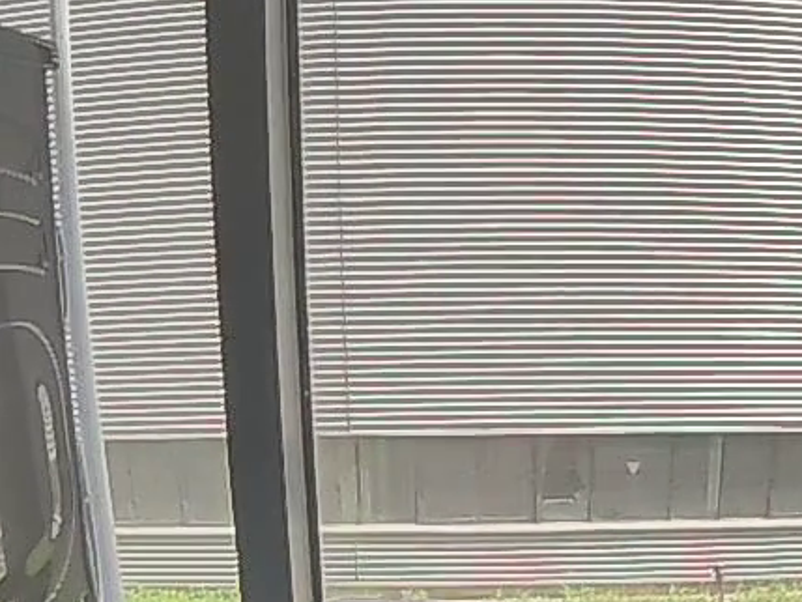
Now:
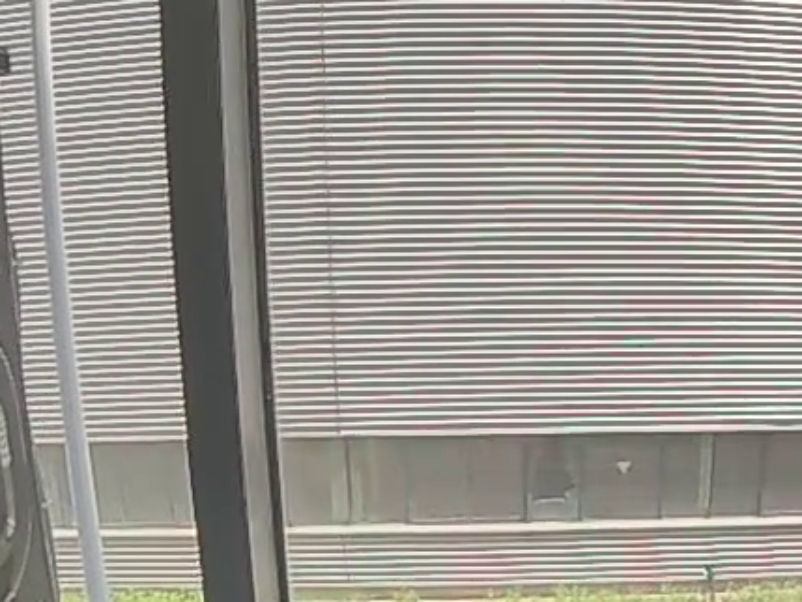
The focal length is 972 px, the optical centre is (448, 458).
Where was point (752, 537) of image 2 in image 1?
[761, 538]
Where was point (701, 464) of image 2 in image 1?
[735, 463]
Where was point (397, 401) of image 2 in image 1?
[407, 401]
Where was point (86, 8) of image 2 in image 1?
[101, 10]
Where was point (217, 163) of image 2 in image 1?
[262, 158]
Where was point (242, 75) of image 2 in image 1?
[284, 70]
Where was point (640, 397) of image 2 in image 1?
[675, 396]
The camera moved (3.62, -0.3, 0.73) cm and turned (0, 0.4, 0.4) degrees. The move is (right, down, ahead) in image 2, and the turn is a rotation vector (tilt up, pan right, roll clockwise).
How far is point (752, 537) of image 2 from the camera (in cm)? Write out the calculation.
Match in image 1: (761, 538)
Lens distortion: too large to triangulate
Depth ~ 127.3 cm
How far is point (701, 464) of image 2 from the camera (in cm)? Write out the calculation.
Match in image 1: (735, 463)
Lens distortion: small
Without the rotation = (735, 463) rotated by (0, -0.4, -0.4) degrees = (728, 461)
Parallax in x = 728 - 701 = 27 px
Pixels from centre = 728 - 448 = 280 px
Depth = (focal length * move right - pixels from centre * move ahead) / parallax = (972 * 3.62 - 280 * 0.73) / 27 = (3518.64 - 204.4) / 27 = 3314.24 / 27 = 122.7 cm
